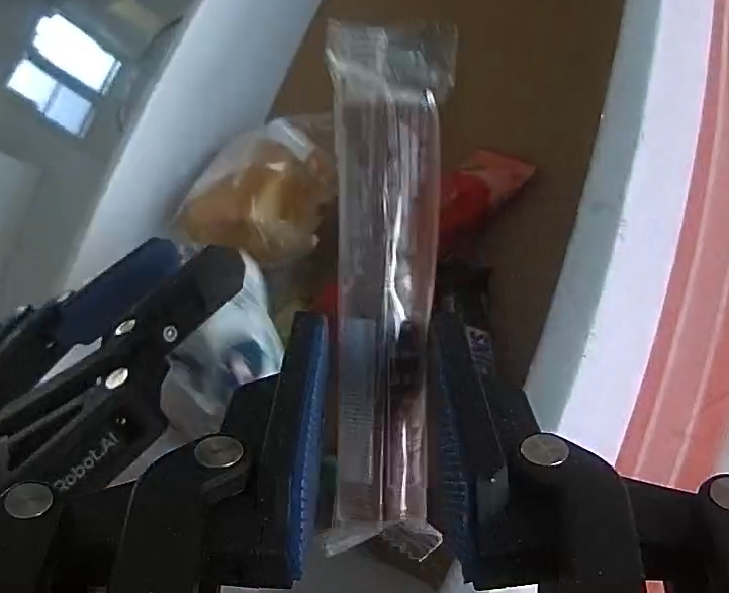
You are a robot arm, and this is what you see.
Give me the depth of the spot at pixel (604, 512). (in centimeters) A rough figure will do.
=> 7
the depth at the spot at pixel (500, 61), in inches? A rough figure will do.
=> 13
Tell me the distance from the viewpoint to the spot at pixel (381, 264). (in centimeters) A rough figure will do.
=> 12
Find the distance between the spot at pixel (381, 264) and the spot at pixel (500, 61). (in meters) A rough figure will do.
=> 0.27
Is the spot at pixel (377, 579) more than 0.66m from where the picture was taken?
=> no
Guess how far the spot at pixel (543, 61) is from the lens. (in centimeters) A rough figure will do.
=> 32
